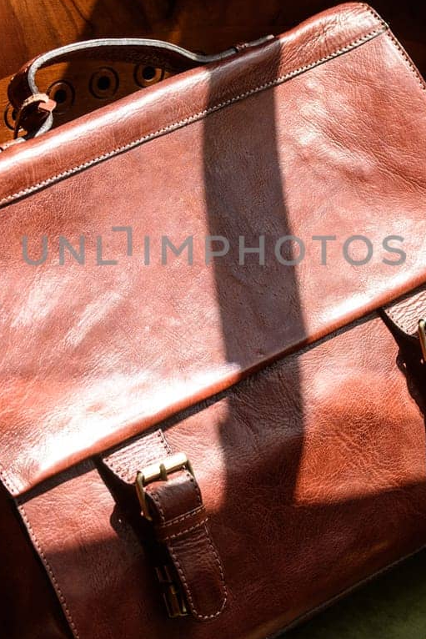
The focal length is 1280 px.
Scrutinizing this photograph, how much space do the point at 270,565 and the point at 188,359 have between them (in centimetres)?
16

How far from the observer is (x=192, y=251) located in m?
0.90

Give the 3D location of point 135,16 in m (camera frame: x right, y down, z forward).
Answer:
(-0.06, -0.25, 1.06)

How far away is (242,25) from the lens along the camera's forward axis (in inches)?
43.5

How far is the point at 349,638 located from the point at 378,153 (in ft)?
1.22

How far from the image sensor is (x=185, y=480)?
85 cm

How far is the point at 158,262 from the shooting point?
35.1 inches

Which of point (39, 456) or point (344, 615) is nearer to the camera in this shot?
point (39, 456)

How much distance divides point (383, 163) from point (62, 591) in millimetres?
393

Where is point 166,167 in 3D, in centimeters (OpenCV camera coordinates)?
(-3, -11, 90)

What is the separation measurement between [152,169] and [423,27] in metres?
0.34

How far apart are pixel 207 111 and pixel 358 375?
8.7 inches

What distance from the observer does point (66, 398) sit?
2.77ft

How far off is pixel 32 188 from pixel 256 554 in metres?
0.30

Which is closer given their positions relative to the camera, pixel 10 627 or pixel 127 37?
pixel 10 627

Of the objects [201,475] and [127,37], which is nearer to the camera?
[201,475]

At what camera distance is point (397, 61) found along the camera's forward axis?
0.98 meters

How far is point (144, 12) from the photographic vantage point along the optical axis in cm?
106

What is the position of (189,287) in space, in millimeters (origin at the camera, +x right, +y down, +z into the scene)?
(-16, -23, 894)

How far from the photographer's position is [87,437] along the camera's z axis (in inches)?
33.0

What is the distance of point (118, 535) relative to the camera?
2.80 ft
